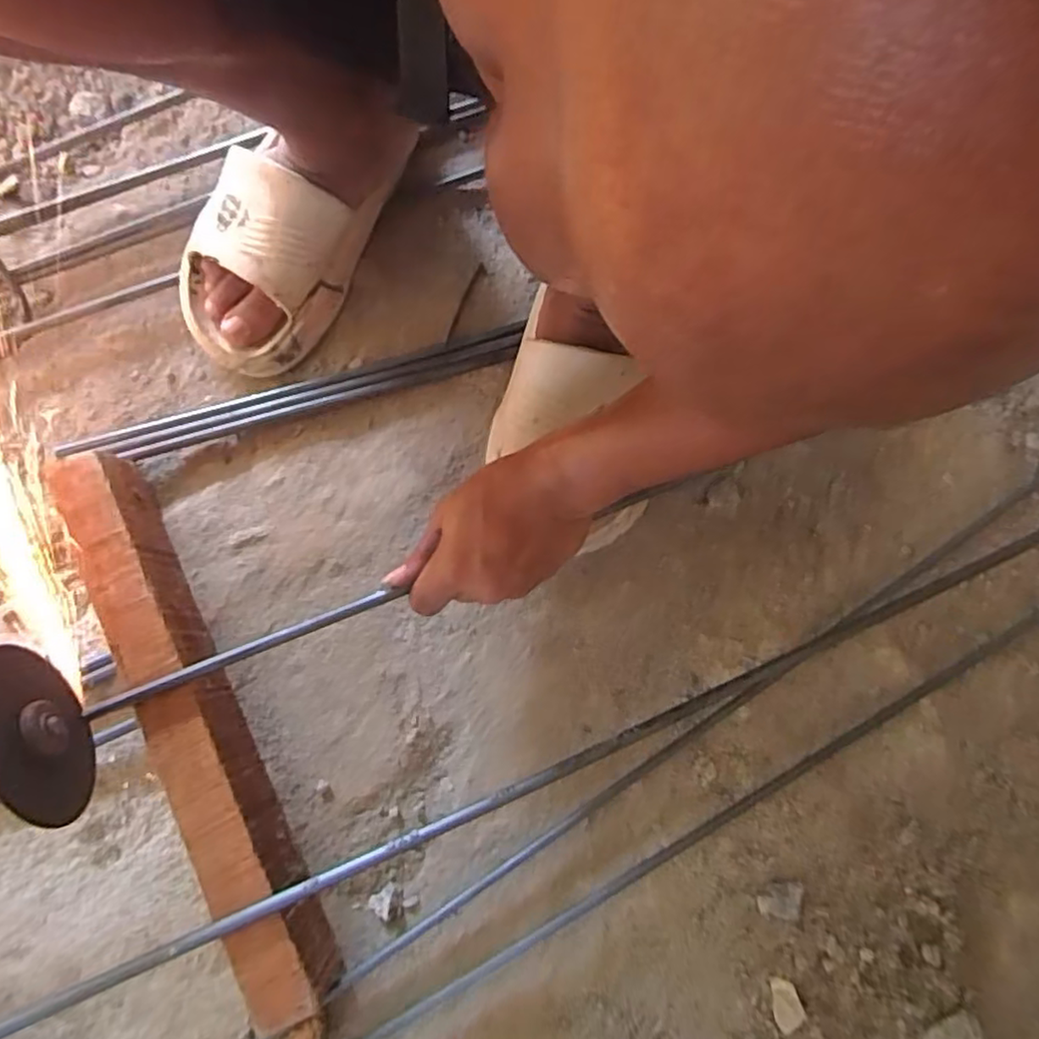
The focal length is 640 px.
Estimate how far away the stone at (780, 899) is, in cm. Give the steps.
Edges: (756, 902), (802, 902)
True span ≈ 3.1 cm
Span in pixels = 802 - 756 = 46 px
Depth = focal length · true span / span in pixels = 640 · 3.1 / 46 = 43.1 cm
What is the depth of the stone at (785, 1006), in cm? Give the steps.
Edges: (772, 976), (794, 1032)
True span ≈ 3.8 cm
Span in pixels = √((794 - 772)² + (1032 - 976)²) = 60 px
Depth = focal length · true span / span in pixels = 640 · 3.8 / 60 = 40.5 cm
